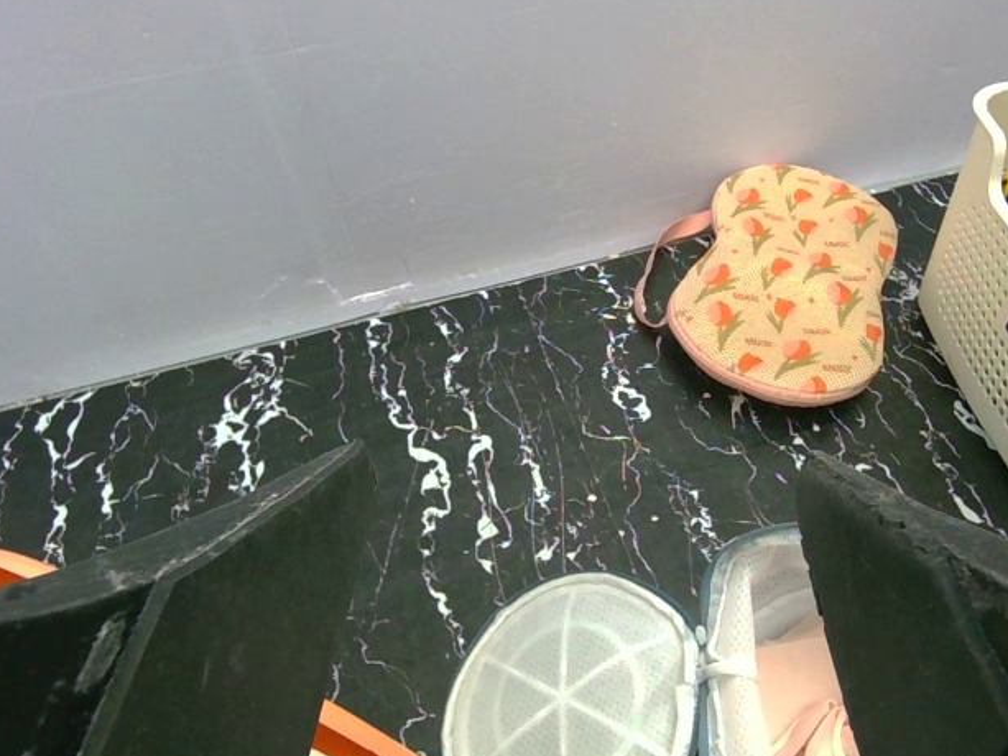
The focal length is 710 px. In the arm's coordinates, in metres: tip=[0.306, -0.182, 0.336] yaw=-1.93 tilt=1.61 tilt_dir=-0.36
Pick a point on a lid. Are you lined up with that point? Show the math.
Lid: pixel (573, 677)
Going straight down, the gripper lands: below the picture
Gap right in the picture ≈ -0.013 m
Gap up in the picture ≈ 0.058 m
Picture right, in the arm's axes = (cos(yaw), sin(yaw)) = (cos(-1.93), sin(-1.93)) = (-0.352, -0.936)
Picture up, in the arm's axes = (-sin(yaw), cos(yaw)) = (0.936, -0.352)
Move = gap right * picture right + gap up * picture up = -0.013 * (-0.352, -0.936) + 0.058 * (0.936, -0.352) = (0.059, -0.008) m
Target = tip + move = (0.306, -0.182) + (0.059, -0.008) = (0.365, -0.190) m
Distance to move = sqrt(0.059^2 + (-0.008)^2) = 0.060 m
Lined up (within 0.02 m)? 0.060 >= 0.02, so no
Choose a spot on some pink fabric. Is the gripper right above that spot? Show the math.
Pink fabric: pixel (801, 686)
Going straight down, the gripper lands: below the picture
Gap right in the picture ≈ 0.120 m
Gap up in the picture ≈ 0.060 m
Picture right, in the arm's axes = (cos(yaw), sin(yaw)) = (cos(-1.93), sin(-1.93)) = (-0.352, -0.936)
Picture up, in the arm's axes = (-sin(yaw), cos(yaw)) = (0.936, -0.352)
Move = gap right * picture right + gap up * picture up = 0.120 * (-0.352, -0.936) + 0.060 * (0.936, -0.352) = (0.014, -0.133) m
Target = tip + move = (0.306, -0.182) + (0.014, -0.133) = (0.320, -0.315) m
Distance to move = sqrt(0.014^2 + (-0.133)^2) = 0.134 m
Lined up (within 0.02 m)? 0.134 >= 0.02, so no
